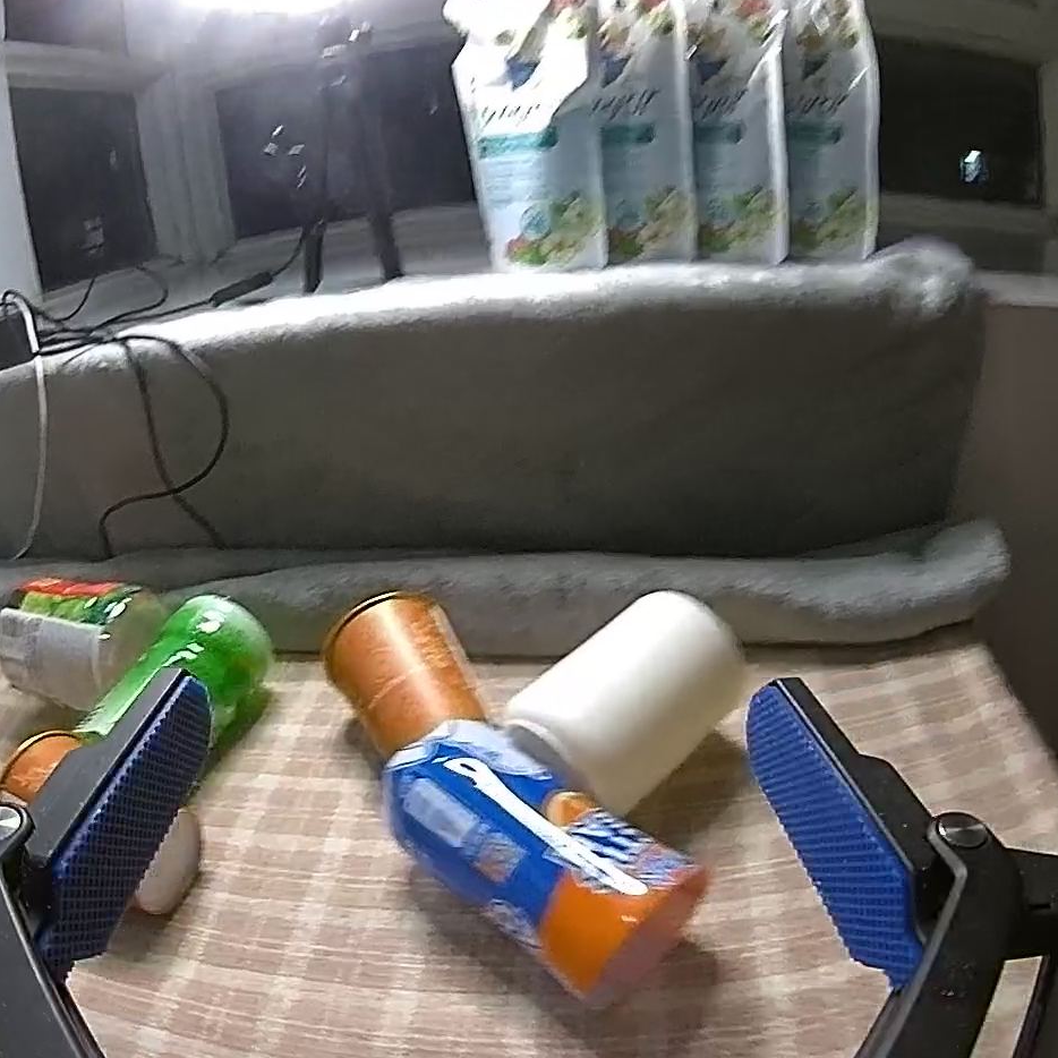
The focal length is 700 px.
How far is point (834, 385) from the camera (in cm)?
35.1
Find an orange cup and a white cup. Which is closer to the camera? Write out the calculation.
Orange cup: at (397, 663), depth ~ 31.1 cm
White cup: at (629, 704), depth ~ 26.3 cm
Compare the depths: 26.3 < 31.1
Closer: white cup
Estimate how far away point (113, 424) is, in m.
0.416
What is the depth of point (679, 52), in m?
0.382
